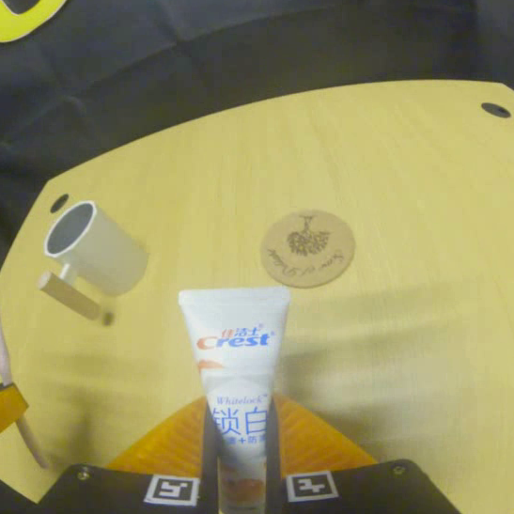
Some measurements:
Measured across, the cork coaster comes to 93 millimetres.
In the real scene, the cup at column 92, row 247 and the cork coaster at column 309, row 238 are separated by 217 millimetres, point to point.
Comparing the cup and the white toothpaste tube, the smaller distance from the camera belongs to the white toothpaste tube.
